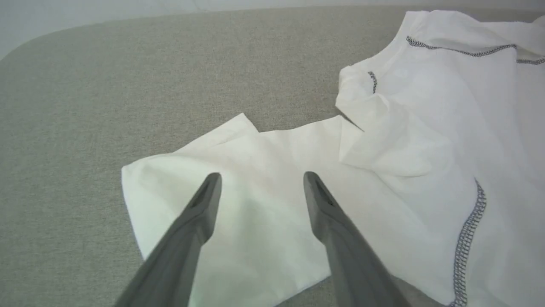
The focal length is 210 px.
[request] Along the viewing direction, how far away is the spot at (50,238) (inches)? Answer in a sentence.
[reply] The spot at (50,238) sits about 5.9 inches away.
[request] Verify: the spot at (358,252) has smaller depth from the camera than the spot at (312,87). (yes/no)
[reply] yes
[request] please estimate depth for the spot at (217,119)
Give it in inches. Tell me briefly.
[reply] Roughly 7.7 inches.
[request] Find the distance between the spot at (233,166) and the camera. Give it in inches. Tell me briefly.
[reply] 6.2 inches from the camera.
